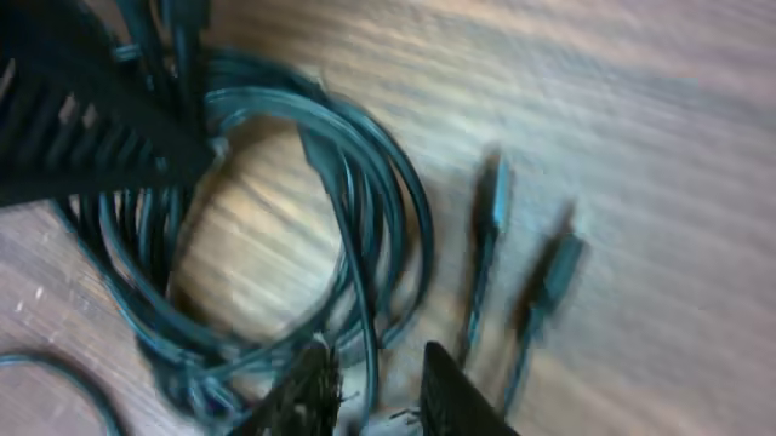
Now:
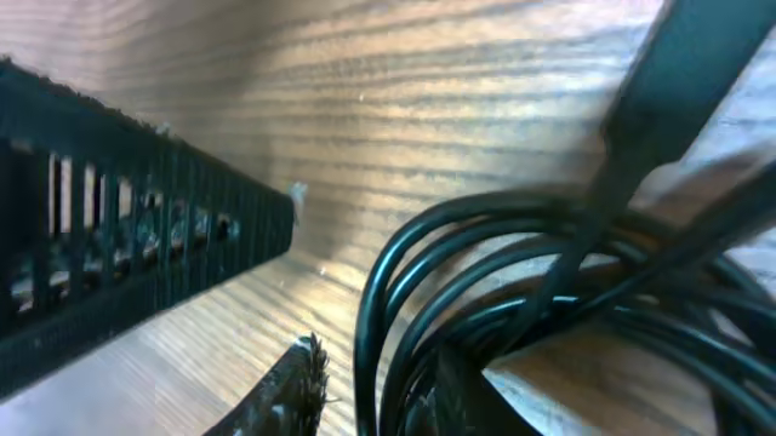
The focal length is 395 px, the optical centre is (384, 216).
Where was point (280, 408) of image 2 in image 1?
on the gripper
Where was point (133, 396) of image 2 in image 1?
out of view
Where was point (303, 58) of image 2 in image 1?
out of view
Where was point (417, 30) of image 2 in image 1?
out of view
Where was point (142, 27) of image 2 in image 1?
out of view
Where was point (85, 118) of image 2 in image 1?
moved
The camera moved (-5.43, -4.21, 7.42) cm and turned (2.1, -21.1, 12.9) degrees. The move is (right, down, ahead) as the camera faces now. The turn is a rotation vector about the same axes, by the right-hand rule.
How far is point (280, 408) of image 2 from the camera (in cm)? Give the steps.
Match in image 1: it moves with the camera, so can't triangulate
Depth by eye ≈ 6.3 cm
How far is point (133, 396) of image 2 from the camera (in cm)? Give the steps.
Match in image 1: out of view, so can't triangulate
Depth by eye ≈ 19.2 cm
